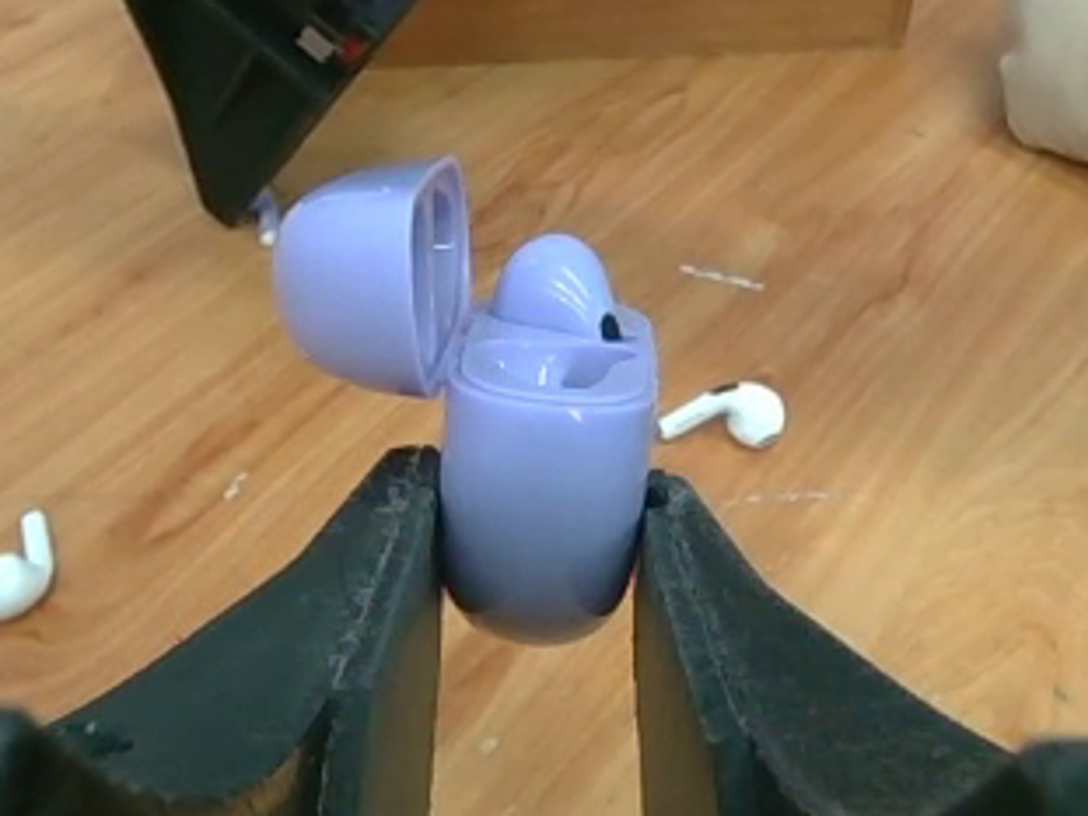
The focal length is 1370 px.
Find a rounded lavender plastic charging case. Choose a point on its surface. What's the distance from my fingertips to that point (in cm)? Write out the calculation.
Where the fingertips would meet: pixel (539, 491), depth: about 14.9 cm
Rounded lavender plastic charging case: pixel (544, 376), depth: about 12.6 cm
Forward = object depth - fingertip depth = 12.6 - 14.9 = -2.3 cm
Right of the fingertips: about 0.1 cm
Down from the fingertips: about -1.3 cm
Straight-line distance = sqrt(forward^2 + right^2 + down^2) = sqrt((-2.3)^2 + 0.1^2 + (-1.3)^2) = 2.6 cm
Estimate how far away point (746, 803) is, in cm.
6.5
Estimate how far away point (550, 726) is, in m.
0.30
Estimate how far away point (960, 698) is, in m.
0.30
